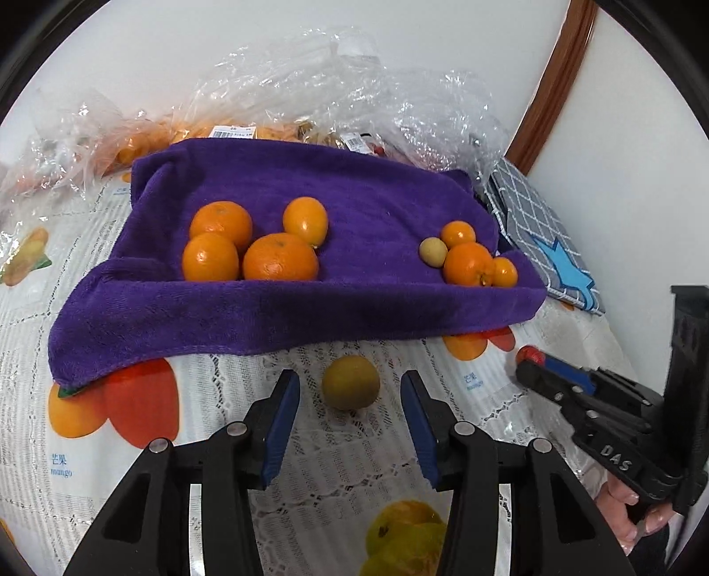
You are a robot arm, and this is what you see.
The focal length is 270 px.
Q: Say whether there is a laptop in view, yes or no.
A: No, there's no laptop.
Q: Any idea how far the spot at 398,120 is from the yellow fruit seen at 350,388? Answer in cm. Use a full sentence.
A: The direct distance between the spot at 398,120 and the yellow fruit seen at 350,388 works out to 38.0 centimeters.
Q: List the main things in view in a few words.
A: Round fruits, towel, clear plastic bags, patterned tablecloth, two grippers, fingers
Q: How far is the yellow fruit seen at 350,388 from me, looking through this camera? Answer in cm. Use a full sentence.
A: The range from the camera to the yellow fruit seen at 350,388 is 11.6 centimeters.
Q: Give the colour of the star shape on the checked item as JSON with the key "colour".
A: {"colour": "blue"}
